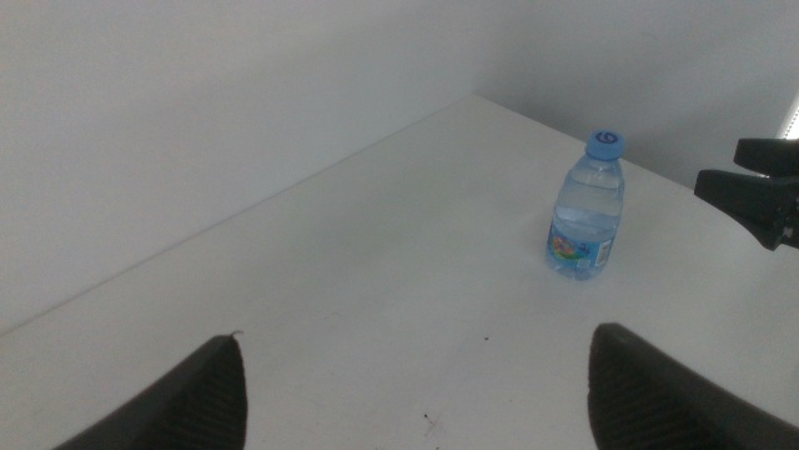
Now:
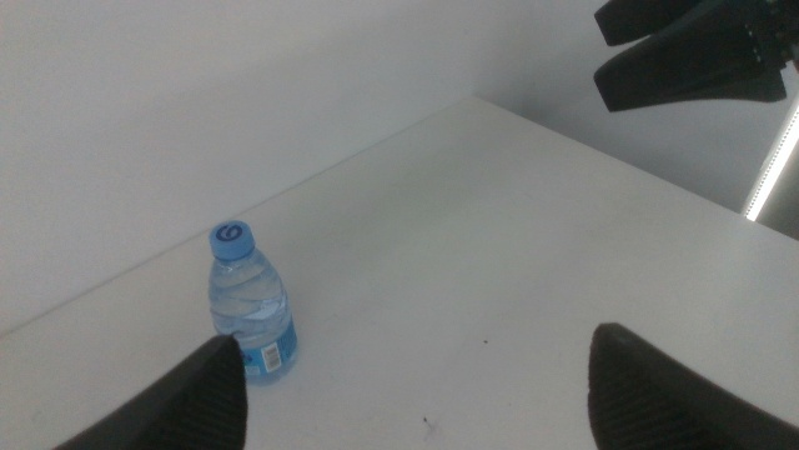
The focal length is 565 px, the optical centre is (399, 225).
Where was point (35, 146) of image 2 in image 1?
[34, 145]
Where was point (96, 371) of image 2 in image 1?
[96, 370]
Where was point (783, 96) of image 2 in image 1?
moved
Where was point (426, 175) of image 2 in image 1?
[425, 173]
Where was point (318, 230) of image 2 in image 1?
[318, 228]
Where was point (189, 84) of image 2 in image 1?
[188, 82]
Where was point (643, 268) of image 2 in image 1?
[643, 265]
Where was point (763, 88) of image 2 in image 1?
moved
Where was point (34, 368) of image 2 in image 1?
[34, 367]
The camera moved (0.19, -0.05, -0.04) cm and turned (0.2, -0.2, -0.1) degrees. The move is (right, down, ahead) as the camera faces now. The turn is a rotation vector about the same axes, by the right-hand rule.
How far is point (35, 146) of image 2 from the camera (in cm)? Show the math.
Same point in image 1: (34, 145)
Lens distortion: small
Corrected for the turn = (34, 145) rotated by (-0.2, 0.2, 0.1) degrees = (37, 147)
Disparity in x = 37 − 35 = 2 px, too small to triangulate
Estimated depth ≈ 52.1 cm
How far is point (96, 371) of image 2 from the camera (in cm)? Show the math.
Same point in image 1: (96, 370)
Lens distortion: small
Corrected for the turn = (96, 370) rotated by (-0.2, 0.2, 0.1) degrees = (98, 371)
Disparity in x = 98 − 96 = 2 px, too small to triangulate
Estimated depth ≈ 53.8 cm
